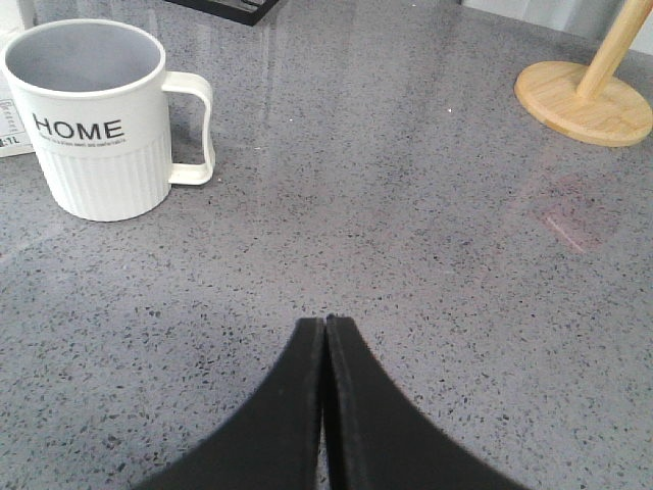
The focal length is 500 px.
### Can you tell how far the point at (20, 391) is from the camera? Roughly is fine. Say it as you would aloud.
twenty-five centimetres

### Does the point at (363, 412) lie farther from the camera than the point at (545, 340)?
nope

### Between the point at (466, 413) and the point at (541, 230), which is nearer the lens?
the point at (466, 413)

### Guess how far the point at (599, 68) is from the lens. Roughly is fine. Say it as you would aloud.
forty-eight centimetres

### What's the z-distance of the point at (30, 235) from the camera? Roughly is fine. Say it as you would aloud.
thirty-one centimetres

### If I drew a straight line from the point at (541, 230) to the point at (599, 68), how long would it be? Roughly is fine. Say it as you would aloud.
twenty-one centimetres

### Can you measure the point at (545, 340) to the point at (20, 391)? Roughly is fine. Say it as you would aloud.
twenty-nine centimetres

